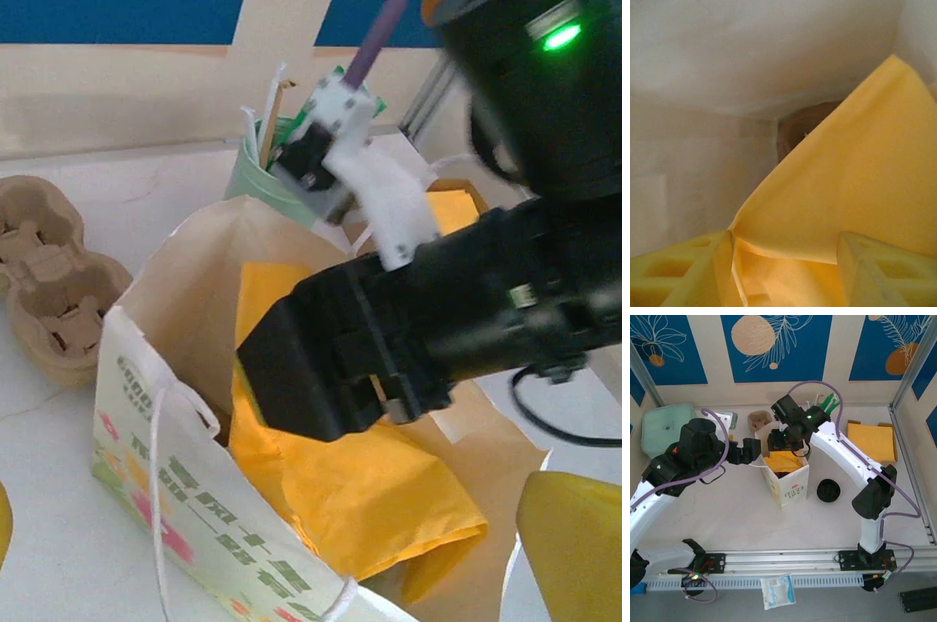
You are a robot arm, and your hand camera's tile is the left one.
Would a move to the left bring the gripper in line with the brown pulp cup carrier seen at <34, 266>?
yep
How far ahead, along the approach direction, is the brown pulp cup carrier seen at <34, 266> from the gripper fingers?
33.9 cm
